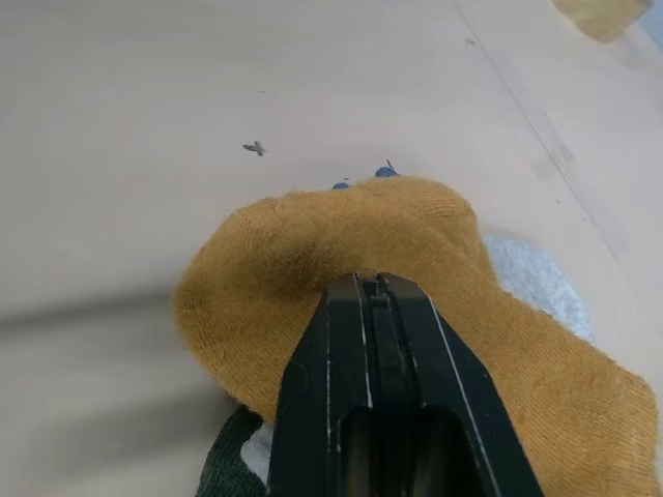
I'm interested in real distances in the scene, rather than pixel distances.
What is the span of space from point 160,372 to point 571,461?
0.372 ft

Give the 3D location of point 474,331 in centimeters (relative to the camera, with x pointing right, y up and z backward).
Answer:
(4.0, -2.2, -10.8)

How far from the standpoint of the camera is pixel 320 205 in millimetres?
109

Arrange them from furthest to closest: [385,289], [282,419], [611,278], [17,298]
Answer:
[611,278], [17,298], [385,289], [282,419]

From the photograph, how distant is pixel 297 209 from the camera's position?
0.345ft

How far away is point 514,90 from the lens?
31.3cm

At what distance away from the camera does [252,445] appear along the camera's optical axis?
0.343ft

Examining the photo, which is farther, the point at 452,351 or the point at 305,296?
the point at 305,296

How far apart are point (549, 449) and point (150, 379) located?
0.110 metres

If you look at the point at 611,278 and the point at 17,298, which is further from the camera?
the point at 611,278

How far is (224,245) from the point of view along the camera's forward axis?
9.6cm

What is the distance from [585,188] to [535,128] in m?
0.056

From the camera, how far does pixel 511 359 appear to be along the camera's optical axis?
0.105m

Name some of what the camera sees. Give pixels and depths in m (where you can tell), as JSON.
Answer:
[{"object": "pale grey sock", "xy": [532, 280]}, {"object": "mustard-tan cloth", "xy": [342, 259], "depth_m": 0.105}]

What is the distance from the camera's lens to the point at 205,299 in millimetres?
95

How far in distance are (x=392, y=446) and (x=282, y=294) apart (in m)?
0.048

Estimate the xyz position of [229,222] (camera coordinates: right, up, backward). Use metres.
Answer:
(-0.024, 0.006, -0.101)

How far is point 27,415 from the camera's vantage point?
0.356 feet
